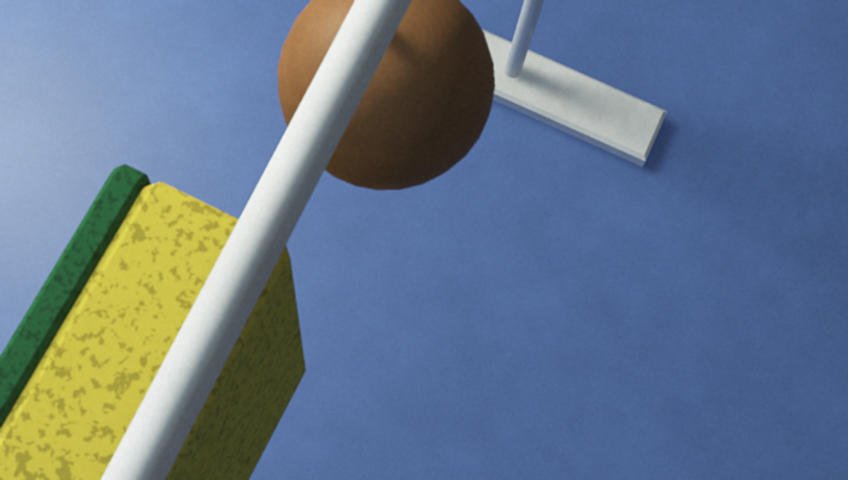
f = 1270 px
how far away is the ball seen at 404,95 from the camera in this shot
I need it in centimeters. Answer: Maybe 23.0 centimeters.
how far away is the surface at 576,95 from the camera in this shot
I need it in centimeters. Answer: Maybe 64.3 centimeters.
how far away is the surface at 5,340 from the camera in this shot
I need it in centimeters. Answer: Maybe 60.3 centimeters.
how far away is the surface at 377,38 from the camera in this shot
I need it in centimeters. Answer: Maybe 21.0 centimeters.
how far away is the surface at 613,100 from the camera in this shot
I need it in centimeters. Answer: Maybe 64.4 centimeters.
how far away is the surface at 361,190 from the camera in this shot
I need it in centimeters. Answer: Maybe 63.5 centimeters.
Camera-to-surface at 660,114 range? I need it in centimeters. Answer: Approximately 64.3 centimeters.
